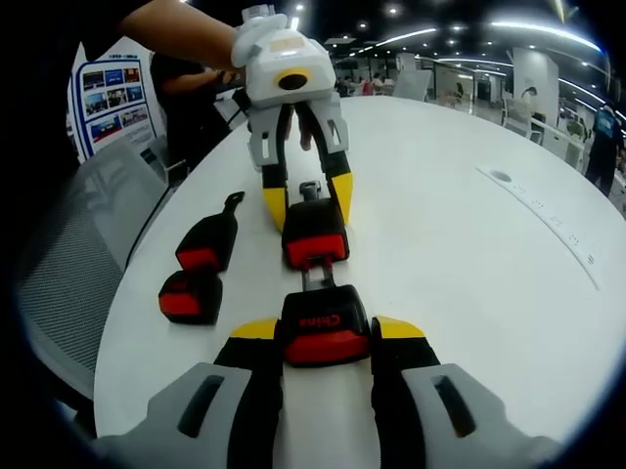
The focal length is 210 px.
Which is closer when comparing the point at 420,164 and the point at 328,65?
the point at 328,65

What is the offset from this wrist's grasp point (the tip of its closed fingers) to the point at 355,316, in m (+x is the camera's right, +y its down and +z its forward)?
(0.016, -0.015, -0.017)

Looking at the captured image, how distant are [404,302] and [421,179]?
19.5 centimetres

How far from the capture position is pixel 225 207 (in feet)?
0.859

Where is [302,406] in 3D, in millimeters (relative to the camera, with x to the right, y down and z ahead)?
(-9, 100, 87)

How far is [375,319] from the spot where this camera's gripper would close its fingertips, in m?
0.036

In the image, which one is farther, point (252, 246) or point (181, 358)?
point (252, 246)

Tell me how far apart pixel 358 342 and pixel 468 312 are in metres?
0.086

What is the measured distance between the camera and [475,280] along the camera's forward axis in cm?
12.8

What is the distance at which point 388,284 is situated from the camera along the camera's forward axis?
0.145 meters

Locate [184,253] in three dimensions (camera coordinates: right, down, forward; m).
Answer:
(-0.124, 0.020, 0.161)

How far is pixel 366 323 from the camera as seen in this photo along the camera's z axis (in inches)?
4.26

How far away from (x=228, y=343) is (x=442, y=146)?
1.574 ft

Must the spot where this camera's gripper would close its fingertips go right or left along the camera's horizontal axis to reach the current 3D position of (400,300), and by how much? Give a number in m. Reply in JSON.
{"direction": "right", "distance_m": 0.053}

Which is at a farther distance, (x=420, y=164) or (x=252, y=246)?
(x=420, y=164)

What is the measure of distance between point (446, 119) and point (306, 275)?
2.656 ft

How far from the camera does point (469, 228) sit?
0.173m

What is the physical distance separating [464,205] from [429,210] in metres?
0.051

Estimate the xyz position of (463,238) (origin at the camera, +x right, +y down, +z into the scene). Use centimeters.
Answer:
(13.8, 0.6, 16.4)

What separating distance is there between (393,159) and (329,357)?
0.316 meters

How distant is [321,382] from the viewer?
98 millimetres

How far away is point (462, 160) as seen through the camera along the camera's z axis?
29.9cm

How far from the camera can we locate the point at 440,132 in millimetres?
453

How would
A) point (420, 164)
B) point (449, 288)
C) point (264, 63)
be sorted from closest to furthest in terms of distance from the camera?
point (264, 63)
point (449, 288)
point (420, 164)

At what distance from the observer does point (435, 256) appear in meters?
0.156

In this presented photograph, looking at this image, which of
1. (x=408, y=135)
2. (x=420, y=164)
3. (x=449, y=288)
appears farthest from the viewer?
(x=408, y=135)

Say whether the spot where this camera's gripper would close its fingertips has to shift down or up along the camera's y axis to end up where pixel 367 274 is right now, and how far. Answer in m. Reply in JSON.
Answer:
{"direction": "up", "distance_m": 0.029}
